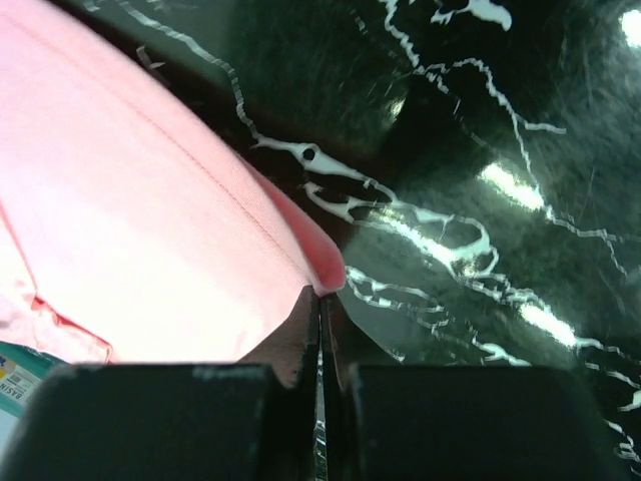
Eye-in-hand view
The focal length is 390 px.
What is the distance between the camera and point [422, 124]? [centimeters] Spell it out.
Twelve centimetres
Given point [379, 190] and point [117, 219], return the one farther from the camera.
Point [117, 219]
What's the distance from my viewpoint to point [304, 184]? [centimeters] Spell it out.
Sixteen centimetres
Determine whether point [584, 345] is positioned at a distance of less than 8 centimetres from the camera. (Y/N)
N
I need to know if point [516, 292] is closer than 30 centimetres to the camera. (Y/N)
Y
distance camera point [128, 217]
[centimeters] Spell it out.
Twenty-one centimetres
